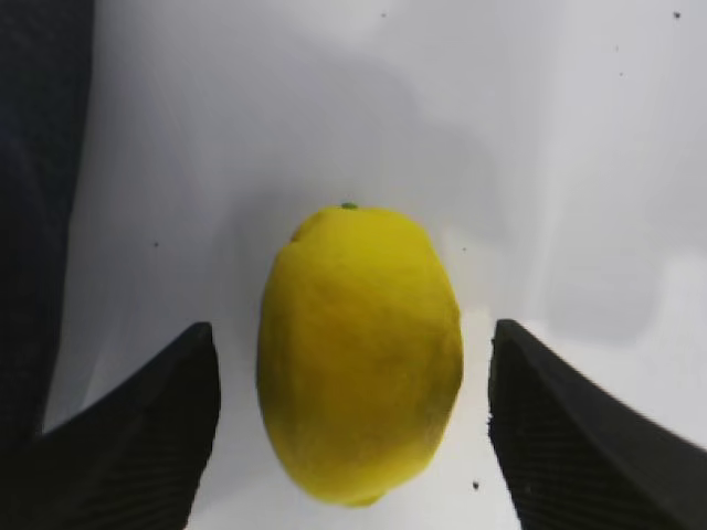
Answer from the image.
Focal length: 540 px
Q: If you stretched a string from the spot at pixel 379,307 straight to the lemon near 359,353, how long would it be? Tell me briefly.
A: Approximately 1.0 centimetres.
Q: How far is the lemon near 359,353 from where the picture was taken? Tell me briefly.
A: I'd say 10.7 centimetres.
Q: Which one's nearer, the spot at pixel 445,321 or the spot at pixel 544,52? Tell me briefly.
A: Closer: the spot at pixel 445,321
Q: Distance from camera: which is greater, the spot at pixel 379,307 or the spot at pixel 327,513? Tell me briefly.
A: It would be the spot at pixel 327,513.
